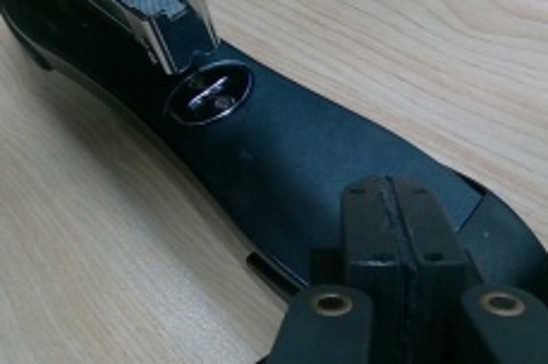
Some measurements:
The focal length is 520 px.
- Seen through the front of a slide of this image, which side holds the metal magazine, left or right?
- left
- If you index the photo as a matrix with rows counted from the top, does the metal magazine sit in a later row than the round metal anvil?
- no
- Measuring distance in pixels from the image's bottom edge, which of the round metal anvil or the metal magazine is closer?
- the round metal anvil
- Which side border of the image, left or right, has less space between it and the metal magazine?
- left
